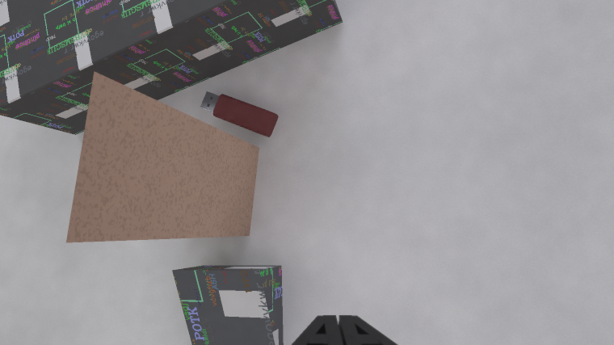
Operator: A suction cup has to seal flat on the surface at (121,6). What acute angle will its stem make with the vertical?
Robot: roughly 0 deg
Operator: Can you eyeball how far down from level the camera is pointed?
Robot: roughly 73 deg
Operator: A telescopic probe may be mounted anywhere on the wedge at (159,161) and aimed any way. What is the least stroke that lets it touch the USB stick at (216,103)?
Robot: roughly 0.8 centimeters
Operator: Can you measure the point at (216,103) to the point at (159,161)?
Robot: roughly 11.9 centimeters
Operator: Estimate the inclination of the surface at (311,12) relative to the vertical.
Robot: roughly 0 deg
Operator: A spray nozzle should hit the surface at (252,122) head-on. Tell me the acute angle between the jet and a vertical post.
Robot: roughly 1 deg
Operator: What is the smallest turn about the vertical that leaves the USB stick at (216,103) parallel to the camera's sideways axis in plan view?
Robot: roughly 23 deg
